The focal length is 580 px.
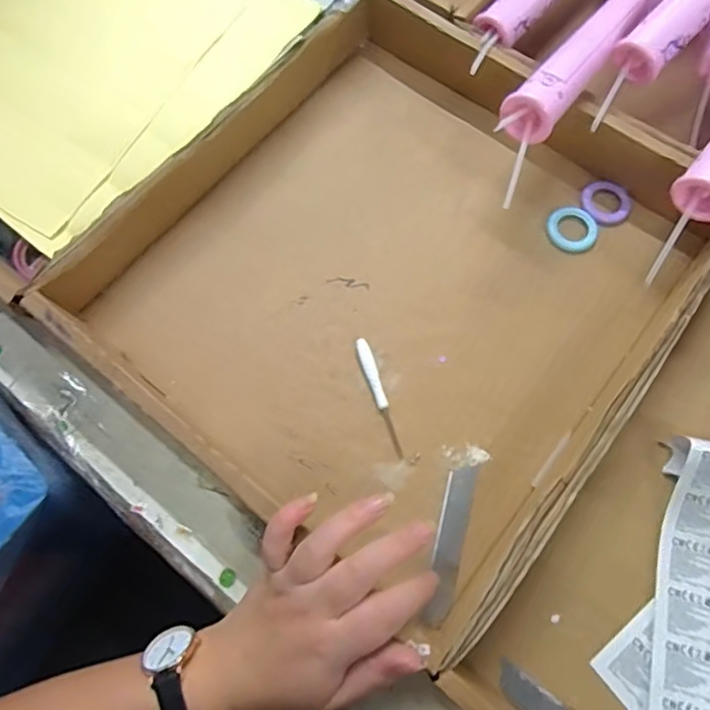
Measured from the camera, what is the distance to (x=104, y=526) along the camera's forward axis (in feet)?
1.672

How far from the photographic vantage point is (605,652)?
0.359 m

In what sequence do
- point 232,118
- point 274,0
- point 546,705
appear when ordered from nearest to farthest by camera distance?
point 546,705
point 232,118
point 274,0

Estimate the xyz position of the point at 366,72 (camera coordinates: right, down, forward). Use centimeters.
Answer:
(1.0, -25.1, 50.7)

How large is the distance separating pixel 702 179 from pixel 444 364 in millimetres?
207

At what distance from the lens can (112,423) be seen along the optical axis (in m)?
0.419

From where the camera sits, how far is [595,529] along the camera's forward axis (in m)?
0.383

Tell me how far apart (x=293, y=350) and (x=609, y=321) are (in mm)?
230

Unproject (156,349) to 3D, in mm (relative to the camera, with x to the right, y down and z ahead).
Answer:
(-147, -5, 434)

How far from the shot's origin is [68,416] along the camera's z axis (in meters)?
0.417

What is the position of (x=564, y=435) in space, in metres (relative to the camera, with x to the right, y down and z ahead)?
(0.141, 0.054, 0.398)

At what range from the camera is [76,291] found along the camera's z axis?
417 millimetres

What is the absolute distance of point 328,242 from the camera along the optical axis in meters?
0.451

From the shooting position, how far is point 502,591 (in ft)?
1.070

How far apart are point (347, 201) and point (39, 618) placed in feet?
1.383

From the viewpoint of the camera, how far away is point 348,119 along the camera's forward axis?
0.490m

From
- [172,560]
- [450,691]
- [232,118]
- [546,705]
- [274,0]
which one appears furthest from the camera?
[274,0]

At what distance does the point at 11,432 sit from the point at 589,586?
0.389 metres

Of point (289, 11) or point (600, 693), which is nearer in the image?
point (600, 693)

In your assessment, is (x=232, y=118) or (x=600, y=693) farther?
(x=232, y=118)

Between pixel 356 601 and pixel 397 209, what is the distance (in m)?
0.287

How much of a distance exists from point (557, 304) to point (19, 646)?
50.1 cm

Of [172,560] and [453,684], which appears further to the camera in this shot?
[172,560]
